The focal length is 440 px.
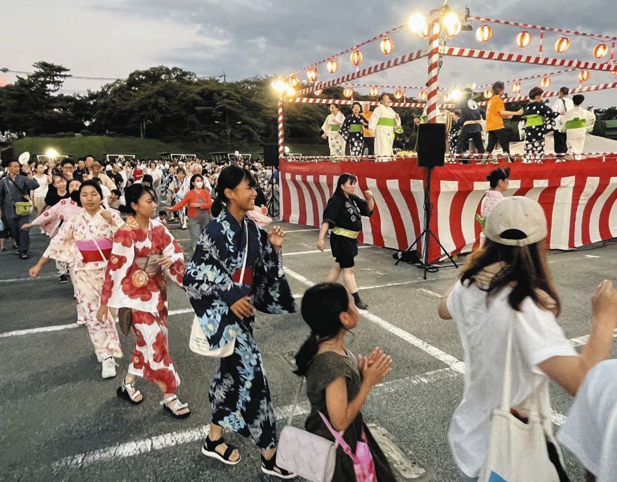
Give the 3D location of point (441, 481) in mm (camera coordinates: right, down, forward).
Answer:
(730, 1320, 2439)

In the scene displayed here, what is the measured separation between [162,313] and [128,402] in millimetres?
726

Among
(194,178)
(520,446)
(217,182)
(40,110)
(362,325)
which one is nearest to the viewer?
(520,446)

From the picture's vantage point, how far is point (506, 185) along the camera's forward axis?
5812mm

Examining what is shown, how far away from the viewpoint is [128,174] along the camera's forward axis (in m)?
18.8

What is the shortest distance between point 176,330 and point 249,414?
2567 mm

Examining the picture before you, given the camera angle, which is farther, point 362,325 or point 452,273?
point 452,273

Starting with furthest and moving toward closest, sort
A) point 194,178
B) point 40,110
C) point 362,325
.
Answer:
point 40,110, point 194,178, point 362,325

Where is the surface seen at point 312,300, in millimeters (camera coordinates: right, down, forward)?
(18, 243, 1818)

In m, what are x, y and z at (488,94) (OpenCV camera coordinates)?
(6.59, -5.39, 16.30)

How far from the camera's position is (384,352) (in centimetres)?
411

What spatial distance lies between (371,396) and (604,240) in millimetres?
8262

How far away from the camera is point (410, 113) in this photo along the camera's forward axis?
54.2 metres

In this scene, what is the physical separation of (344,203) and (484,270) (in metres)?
3.82

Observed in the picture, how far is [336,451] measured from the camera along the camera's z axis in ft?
5.77

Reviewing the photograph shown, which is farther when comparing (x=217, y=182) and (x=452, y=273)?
(x=452, y=273)

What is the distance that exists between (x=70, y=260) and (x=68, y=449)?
193 centimetres

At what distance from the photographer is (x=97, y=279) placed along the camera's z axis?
4.08 meters

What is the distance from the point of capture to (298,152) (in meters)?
50.0

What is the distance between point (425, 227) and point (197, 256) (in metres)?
5.33

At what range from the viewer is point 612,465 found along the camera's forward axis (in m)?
0.92

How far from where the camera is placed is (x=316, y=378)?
1.77 metres
